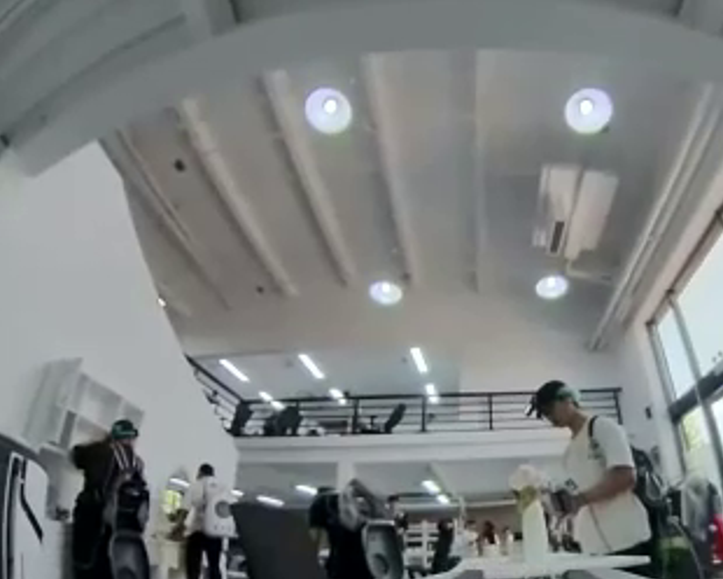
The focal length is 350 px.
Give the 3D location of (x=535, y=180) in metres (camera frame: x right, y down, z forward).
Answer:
(2.182, -1.583, 4.503)

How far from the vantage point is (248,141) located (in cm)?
534.1

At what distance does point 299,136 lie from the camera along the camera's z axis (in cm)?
514.4

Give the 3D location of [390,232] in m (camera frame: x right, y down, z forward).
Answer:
(0.446, -0.929, 6.075)

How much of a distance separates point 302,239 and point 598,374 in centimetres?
559.3

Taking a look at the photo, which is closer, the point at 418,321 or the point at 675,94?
the point at 675,94

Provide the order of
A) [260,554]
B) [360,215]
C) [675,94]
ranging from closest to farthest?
[260,554]
[675,94]
[360,215]

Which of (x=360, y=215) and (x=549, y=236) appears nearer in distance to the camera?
(x=549, y=236)

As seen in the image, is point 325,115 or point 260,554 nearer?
point 260,554

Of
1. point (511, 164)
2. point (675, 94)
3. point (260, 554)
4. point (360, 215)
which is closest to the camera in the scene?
point (260, 554)

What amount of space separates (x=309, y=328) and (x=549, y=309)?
14.589ft

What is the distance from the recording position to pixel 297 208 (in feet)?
19.968

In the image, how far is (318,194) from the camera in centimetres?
565.1

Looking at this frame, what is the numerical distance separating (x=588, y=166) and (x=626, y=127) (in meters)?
0.705

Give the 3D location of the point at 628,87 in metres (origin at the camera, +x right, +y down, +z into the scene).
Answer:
(2.589, -2.485, 3.142)

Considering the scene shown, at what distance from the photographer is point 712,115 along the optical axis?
2.373 metres

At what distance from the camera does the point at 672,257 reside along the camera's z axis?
133.23 inches

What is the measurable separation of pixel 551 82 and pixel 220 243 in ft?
18.320

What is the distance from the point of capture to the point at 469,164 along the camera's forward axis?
479.8 cm

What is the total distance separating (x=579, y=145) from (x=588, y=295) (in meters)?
2.982

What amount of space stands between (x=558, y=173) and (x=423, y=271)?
2.908 m

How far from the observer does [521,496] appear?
0.845m

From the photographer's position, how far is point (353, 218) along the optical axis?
6018 mm
